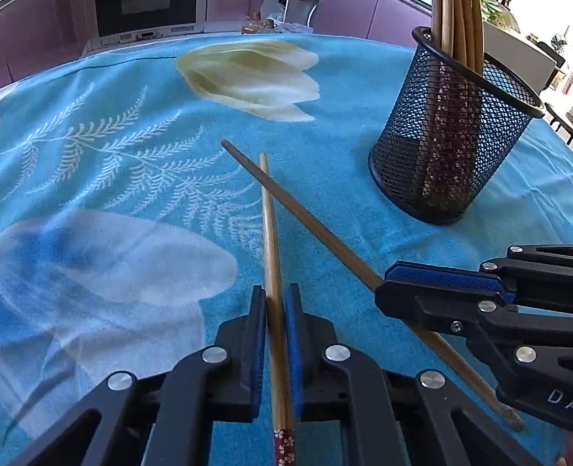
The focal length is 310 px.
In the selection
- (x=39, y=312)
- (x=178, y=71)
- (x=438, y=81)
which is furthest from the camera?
(x=178, y=71)

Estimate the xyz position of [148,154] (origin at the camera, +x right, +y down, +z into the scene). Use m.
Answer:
(-0.085, -0.047, 0.172)

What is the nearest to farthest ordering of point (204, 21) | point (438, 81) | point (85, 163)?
point (438, 81), point (85, 163), point (204, 21)

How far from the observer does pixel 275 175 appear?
7.09 inches

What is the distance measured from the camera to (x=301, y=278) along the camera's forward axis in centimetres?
14.5

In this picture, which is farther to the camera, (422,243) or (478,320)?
(422,243)

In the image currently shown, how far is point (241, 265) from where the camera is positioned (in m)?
0.144

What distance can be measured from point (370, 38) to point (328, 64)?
86.1 centimetres

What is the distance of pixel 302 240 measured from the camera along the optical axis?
6.22 inches

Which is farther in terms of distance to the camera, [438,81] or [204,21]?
[204,21]

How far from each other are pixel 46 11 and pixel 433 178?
1.678 metres

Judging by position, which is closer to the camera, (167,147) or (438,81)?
(438,81)

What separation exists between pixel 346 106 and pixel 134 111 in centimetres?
16.9

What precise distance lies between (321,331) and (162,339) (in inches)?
2.65

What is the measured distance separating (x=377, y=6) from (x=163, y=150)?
1032 mm

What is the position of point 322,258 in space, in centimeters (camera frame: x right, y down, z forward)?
(1.8, 1.3, 15.4)

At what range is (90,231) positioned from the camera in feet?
0.447

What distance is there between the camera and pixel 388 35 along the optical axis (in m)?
0.818

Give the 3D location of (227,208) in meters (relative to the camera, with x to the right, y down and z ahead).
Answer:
(-0.031, -0.013, 0.161)

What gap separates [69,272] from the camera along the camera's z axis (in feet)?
0.398

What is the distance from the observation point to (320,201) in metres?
0.175

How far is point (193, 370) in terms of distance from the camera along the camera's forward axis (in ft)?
0.241
